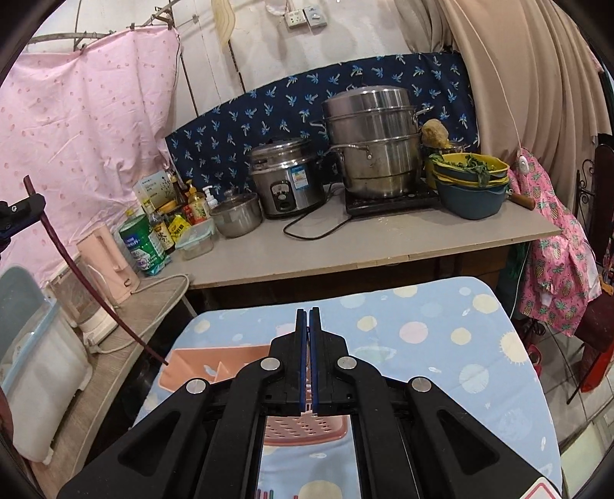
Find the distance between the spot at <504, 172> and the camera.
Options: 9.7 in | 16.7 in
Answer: 16.7 in
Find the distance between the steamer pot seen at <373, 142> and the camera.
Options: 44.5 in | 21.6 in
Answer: 21.6 in
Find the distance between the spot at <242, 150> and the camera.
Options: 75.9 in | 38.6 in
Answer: 38.6 in
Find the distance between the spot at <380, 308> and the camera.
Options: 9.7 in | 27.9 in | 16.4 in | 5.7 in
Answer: 16.4 in
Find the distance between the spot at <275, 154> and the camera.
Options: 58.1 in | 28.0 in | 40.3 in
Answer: 28.0 in
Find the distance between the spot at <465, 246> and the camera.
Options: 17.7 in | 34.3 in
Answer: 17.7 in
